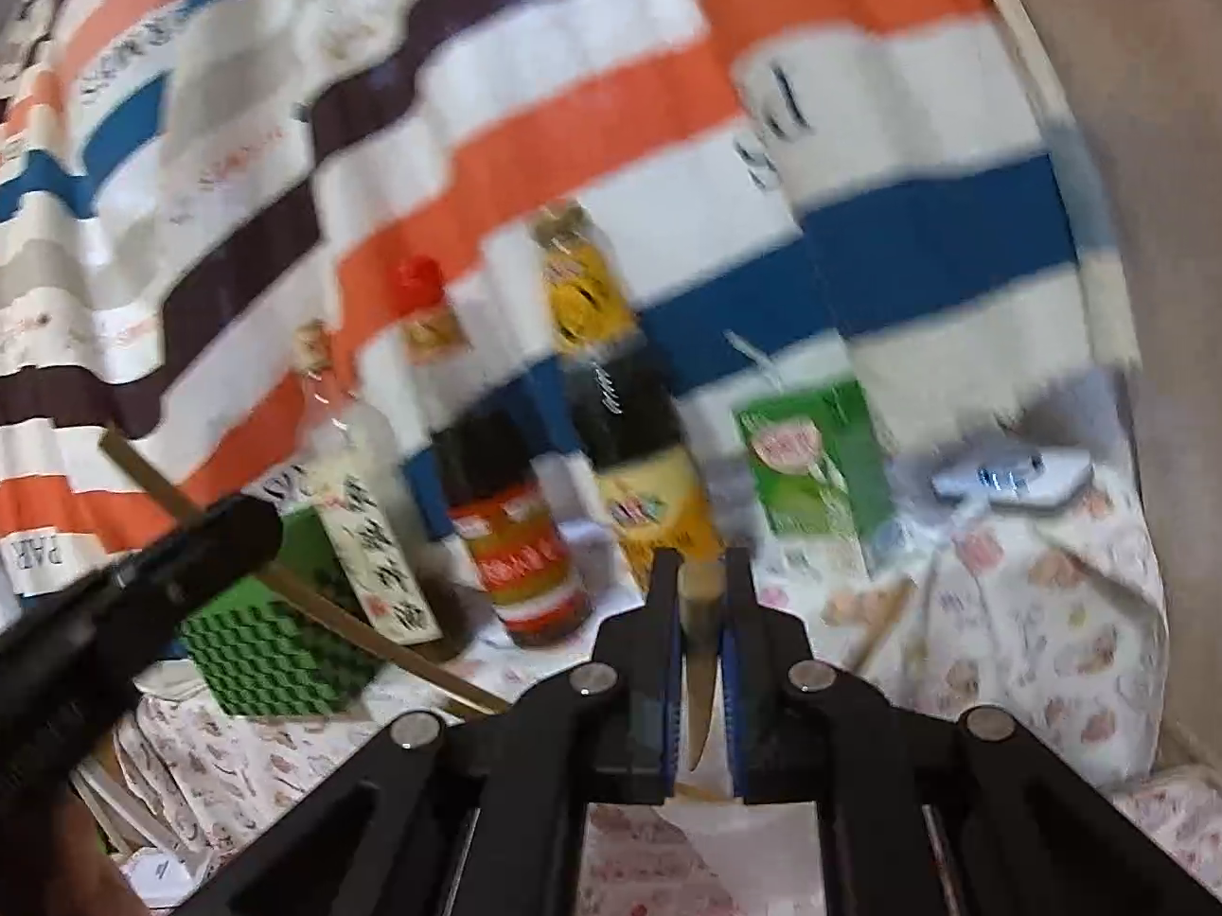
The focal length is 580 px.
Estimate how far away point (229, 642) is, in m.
0.303
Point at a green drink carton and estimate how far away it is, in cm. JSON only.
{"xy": [815, 451], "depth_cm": 29.9}
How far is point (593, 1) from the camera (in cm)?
29.3
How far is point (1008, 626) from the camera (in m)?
0.277
